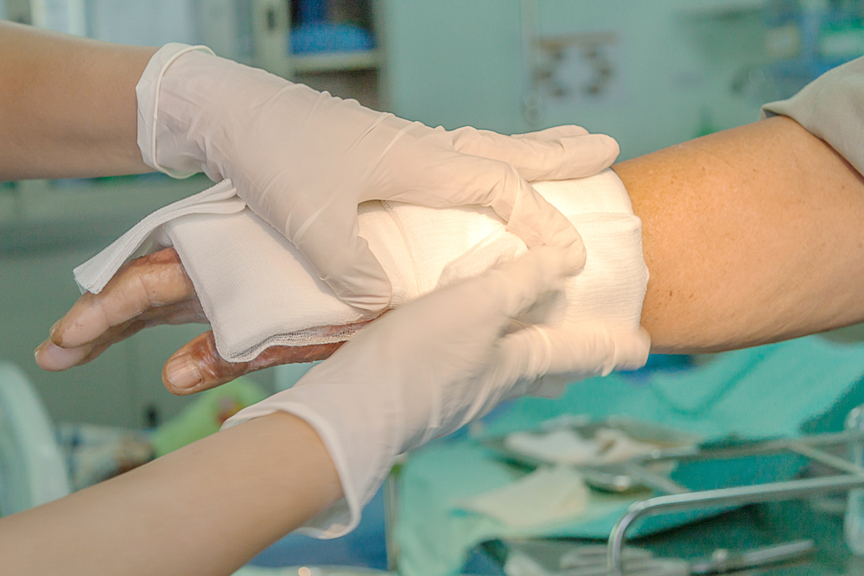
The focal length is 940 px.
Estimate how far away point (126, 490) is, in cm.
30.5
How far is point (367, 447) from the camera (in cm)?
33.5
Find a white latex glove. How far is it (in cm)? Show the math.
Position in the image: (343, 161)
Endpoints: (139, 120), (574, 231)
Span in pixels = √((574 - 139)² + (231 - 120)²) = 449 px
Physical span ≈ 19.3 cm
Depth = focal length × physical span / span in pixels = 940 × 19.3 / 449 = 40.4 cm
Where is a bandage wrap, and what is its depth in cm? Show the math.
Position in the image: (407, 252)
Endpoints: (79, 274), (640, 252)
Span in pixels = √((640 - 79)² + (274 - 252)²) = 561 px
Physical span ≈ 24.6 cm
Depth = focal length × physical span / span in pixels = 940 × 24.6 / 561 = 41.2 cm
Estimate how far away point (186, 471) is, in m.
0.313
